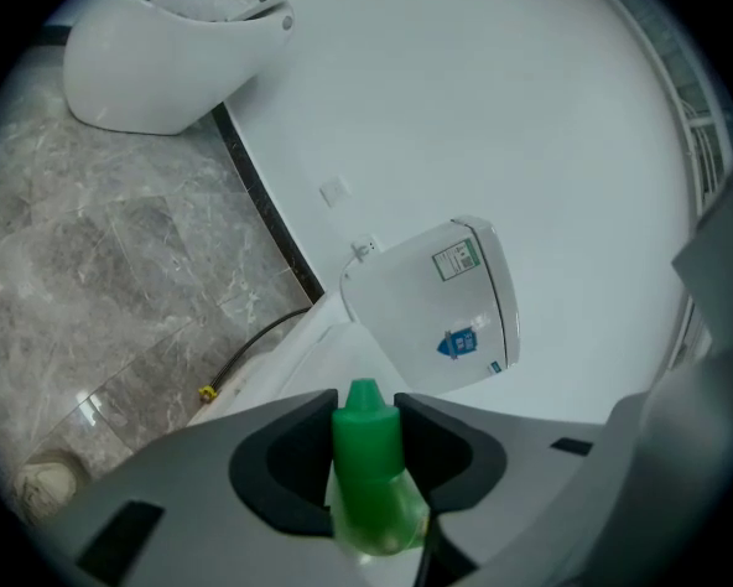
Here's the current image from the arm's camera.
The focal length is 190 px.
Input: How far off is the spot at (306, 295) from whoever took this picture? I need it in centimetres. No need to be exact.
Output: 133 centimetres.
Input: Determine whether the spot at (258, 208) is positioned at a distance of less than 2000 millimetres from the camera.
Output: Yes.
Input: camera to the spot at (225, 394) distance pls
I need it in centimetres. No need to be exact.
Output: 55 centimetres.
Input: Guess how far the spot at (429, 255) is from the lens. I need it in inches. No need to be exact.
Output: 18 inches.
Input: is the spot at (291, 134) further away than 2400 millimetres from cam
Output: No.
